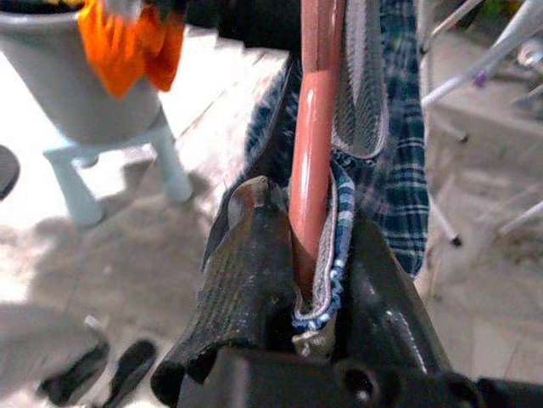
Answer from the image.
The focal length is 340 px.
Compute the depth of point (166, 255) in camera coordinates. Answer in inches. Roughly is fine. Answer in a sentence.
In this image, the depth of point (166, 255) is roughly 36 inches.
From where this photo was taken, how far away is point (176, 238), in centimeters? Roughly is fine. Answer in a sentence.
Measured from the camera, point (176, 238) is 93 centimeters away.
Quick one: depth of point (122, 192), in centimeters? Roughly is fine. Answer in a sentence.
The camera is separated from point (122, 192) by 100 centimeters.
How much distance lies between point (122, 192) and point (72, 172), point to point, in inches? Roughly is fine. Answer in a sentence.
Measured point to point, point (122, 192) and point (72, 172) are 7 inches apart.
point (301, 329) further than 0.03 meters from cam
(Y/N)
Y
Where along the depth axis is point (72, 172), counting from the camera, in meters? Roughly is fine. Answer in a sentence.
Looking through the camera, point (72, 172) is about 0.82 meters away.
